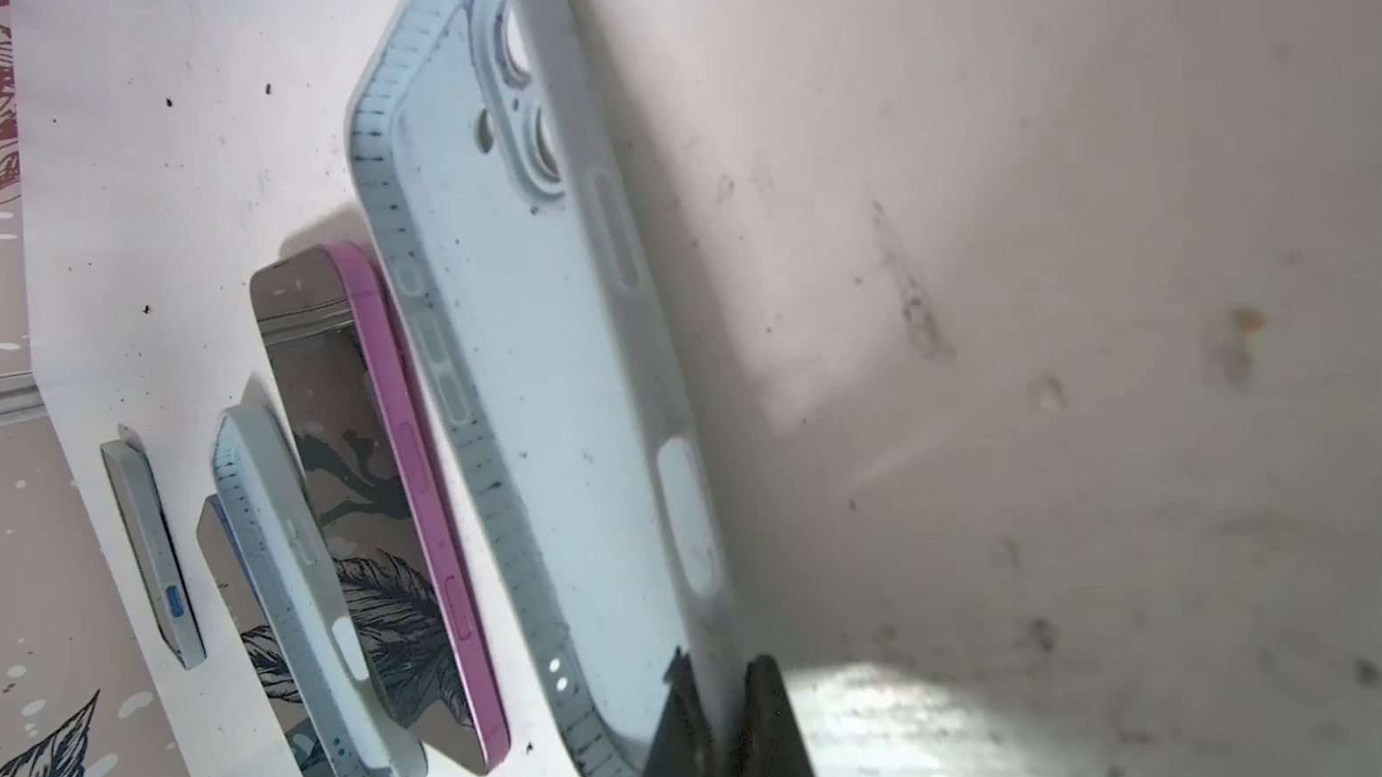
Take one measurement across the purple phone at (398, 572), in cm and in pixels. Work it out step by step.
Actual span: about 14.6 cm
Edges: (306, 250), (452, 757)
Span in the image = sqrt((452 - 306)^2 + (757 - 250)^2) = 528 px
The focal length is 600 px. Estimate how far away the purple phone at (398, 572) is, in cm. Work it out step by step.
Depth = focal length * actual span / span in the image = 600 * 14.6 / 528 = 16.6 cm
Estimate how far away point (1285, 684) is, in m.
0.064
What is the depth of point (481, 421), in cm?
13.6
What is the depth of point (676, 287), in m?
0.100
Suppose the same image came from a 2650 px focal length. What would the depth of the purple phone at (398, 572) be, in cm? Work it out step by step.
Depth = focal length * actual span / span in the image = 2650 * 14.6 / 528 = 73.3 cm
